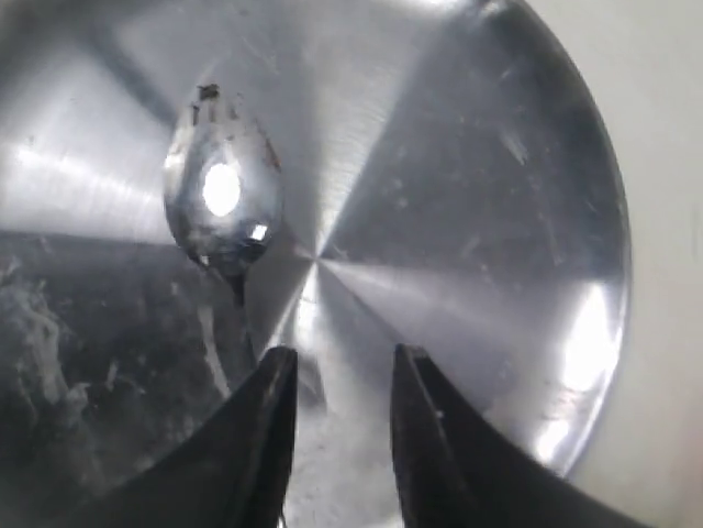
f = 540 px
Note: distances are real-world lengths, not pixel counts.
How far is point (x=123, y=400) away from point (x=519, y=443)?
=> 14.6cm
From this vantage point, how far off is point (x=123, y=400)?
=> 17.8cm
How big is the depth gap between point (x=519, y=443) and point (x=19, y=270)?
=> 4.3cm
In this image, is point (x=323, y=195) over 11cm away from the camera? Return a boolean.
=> true
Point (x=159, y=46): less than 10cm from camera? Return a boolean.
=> false
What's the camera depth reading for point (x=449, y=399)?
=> 9.3cm
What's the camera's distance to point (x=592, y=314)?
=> 21.5cm
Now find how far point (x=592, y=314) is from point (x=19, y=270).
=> 20.4cm
